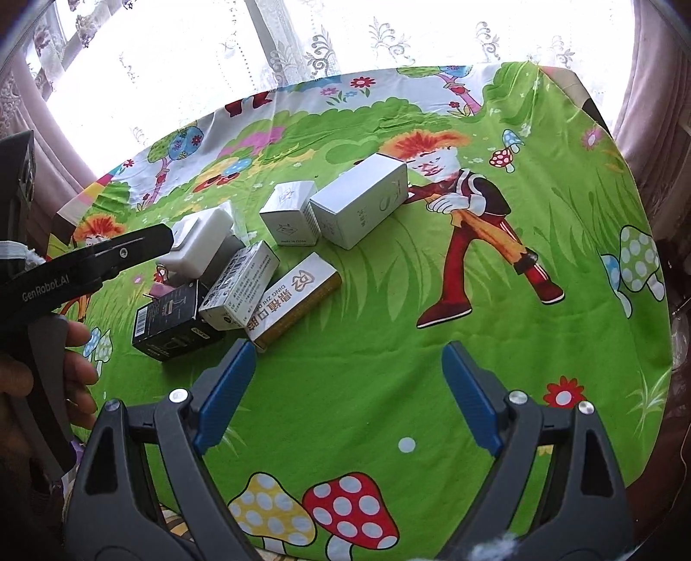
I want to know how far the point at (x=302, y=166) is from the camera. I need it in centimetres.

31.8 centimetres

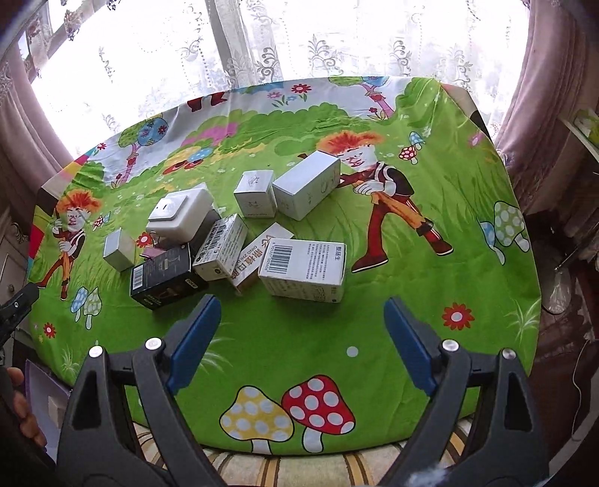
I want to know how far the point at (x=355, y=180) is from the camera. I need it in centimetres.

29.6 centimetres

